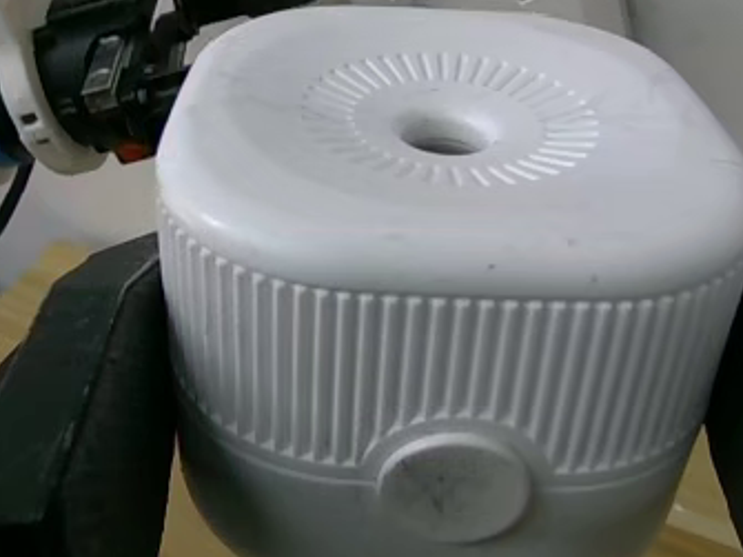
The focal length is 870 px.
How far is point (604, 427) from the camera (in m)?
0.07
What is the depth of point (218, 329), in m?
0.07
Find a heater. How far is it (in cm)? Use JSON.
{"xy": [455, 247], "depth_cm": 6.6}
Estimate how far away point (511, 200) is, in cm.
7.1
